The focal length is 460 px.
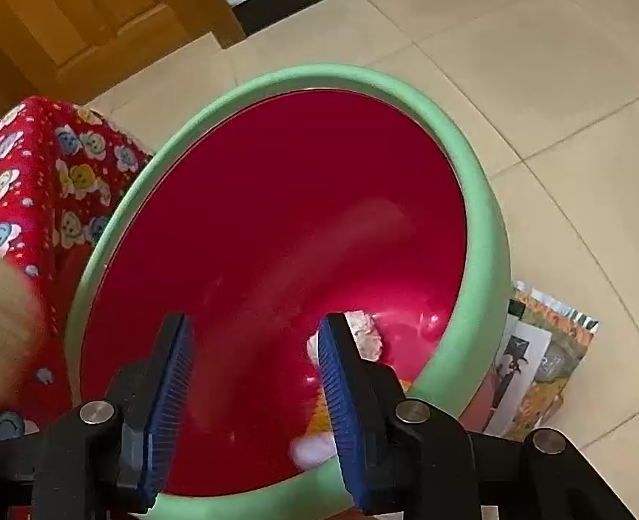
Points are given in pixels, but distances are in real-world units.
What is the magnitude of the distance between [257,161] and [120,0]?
4.961 feet

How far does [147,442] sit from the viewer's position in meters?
0.072

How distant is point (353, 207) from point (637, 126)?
0.784m

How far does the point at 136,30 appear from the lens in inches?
57.41

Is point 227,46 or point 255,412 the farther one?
point 227,46

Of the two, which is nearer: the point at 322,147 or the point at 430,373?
the point at 430,373

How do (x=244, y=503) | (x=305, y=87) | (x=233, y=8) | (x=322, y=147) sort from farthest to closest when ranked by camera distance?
(x=233, y=8) → (x=322, y=147) → (x=305, y=87) → (x=244, y=503)

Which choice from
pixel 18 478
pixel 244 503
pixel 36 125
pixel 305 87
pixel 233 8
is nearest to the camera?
pixel 18 478

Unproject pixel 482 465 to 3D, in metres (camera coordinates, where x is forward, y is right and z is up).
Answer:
(0.074, 0.031, -0.038)

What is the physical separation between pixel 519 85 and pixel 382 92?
0.863m

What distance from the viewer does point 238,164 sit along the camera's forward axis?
30.0 cm

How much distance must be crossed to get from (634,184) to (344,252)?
0.658 m

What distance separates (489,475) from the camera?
72 millimetres

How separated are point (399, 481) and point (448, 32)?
1.237m

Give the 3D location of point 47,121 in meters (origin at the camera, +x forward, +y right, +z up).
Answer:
(0.372, -0.262, 0.131)

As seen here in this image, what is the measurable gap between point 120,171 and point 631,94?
0.997 metres

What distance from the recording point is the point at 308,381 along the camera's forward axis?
0.400 m

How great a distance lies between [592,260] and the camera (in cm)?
66.1

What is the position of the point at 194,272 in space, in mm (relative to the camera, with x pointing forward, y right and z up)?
(332, -92, -11)

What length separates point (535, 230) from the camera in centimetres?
72.9

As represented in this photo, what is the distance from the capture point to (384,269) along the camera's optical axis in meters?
0.383

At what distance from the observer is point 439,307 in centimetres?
38.6

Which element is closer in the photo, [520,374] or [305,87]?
[305,87]
